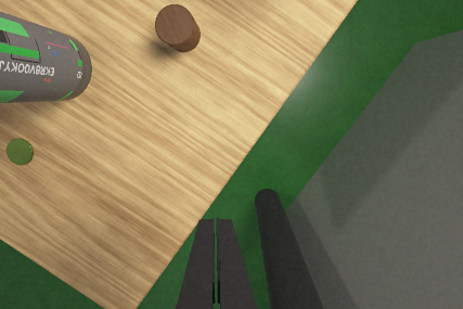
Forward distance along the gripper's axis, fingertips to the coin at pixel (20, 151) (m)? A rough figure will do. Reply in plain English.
The fingertips would draw even with the coin at pixel (20, 151) after a forward move of 0.14 meters.

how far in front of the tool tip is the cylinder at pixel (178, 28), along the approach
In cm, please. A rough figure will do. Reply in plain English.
The remaining forward travel before the fingers are even with the cylinder at pixel (178, 28) is 13 centimeters.

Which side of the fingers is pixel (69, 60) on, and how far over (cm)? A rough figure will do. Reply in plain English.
I need to move sideways to line up with pixel (69, 60), and the move is 11 centimeters to the left.

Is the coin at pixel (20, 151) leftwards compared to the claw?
Yes

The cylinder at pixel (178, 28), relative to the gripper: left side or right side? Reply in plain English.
The cylinder at pixel (178, 28) lies to the gripper's left.

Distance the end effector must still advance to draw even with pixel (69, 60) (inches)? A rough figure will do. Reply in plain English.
Along where the gripper points, the separation between its tips and pixel (69, 60) is 5 inches.

